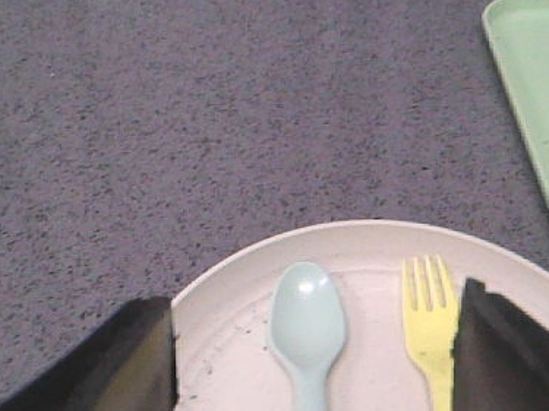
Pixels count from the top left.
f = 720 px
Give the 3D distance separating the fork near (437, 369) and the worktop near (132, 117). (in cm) Just about 23.5 centimeters.
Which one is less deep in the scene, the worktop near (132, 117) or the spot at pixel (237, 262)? The spot at pixel (237, 262) is closer.
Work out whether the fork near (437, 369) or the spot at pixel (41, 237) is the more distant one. The spot at pixel (41, 237) is more distant.
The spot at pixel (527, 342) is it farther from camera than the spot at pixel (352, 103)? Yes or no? No
